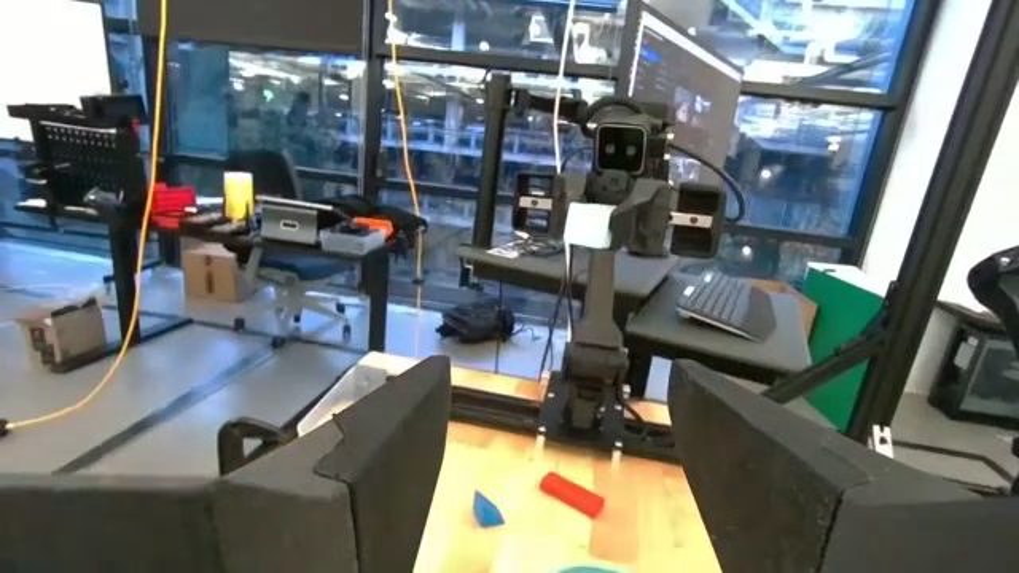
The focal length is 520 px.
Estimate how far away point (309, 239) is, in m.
2.07
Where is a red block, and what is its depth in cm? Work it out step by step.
Pixel: (561, 487)
Endpoints: (542, 479), (600, 509)
Apparent size = √((600 - 542)² + (509 - 479)²) = 65 px
Physical size ≈ 7.9 cm
Distance from the camera = focal length · physical size / apparent size = 520 · 7.9 / 65 = 63.2 cm
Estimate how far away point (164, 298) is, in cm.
348.3
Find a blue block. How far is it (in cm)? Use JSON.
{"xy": [486, 511], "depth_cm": 58.4}
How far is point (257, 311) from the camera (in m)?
3.38
